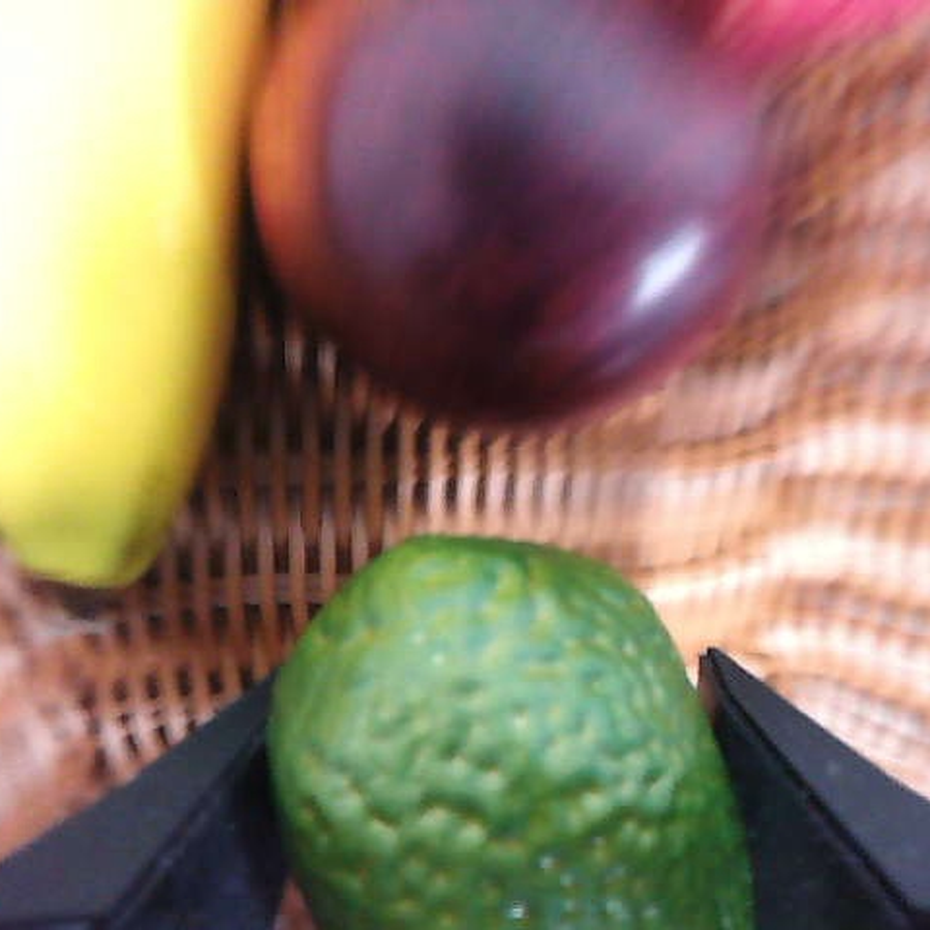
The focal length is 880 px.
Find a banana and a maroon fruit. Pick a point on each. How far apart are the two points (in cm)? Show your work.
Banana: at (62, 252), depth ≈ 10.5 cm
Maroon fruit: at (498, 192), depth ≈ 9.8 cm
Difference in the image plane ≈ 5.2 cm
Depth difference = 10.5 - 9.8 = 0.7 cm
Total distance = sqrt(difference in the image plane^2 + depth difference^2) = sqrt(5.2^2 + 0.7^2) = 5.2 cm
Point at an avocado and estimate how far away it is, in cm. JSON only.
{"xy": [498, 764], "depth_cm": 7.7}
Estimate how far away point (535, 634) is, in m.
0.085
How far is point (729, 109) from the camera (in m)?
0.105
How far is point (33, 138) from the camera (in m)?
0.101
